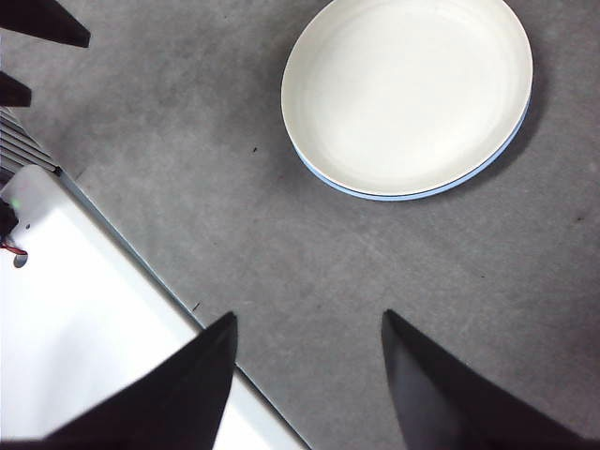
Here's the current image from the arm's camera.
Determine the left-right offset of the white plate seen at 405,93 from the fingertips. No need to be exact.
3 inches to the right
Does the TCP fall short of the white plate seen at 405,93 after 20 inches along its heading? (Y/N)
N
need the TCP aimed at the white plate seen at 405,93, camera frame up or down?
up
